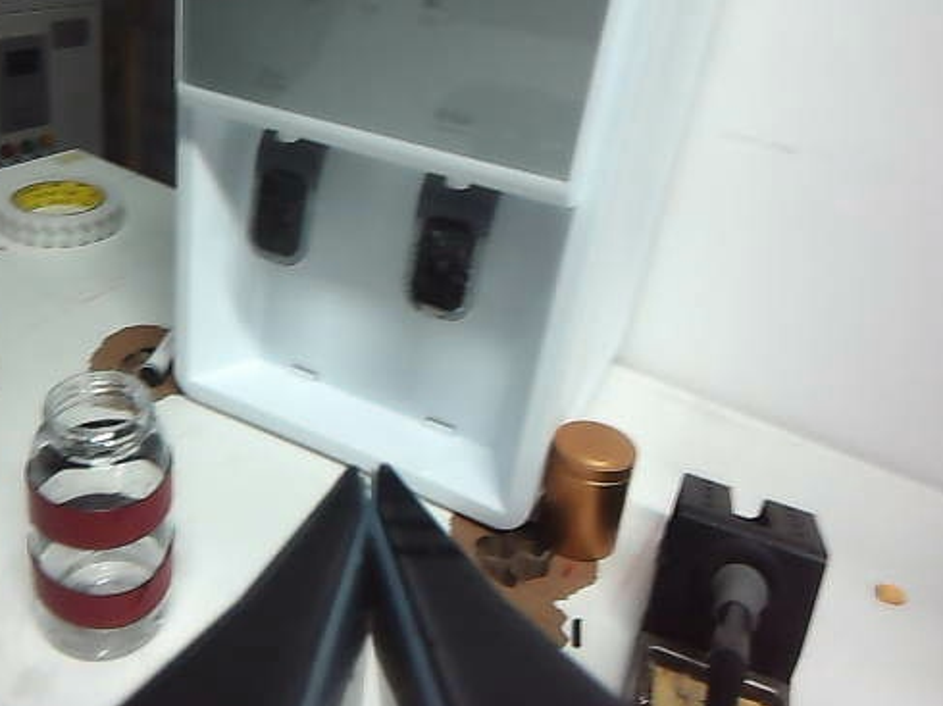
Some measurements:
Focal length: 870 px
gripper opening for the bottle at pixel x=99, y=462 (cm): 5.8
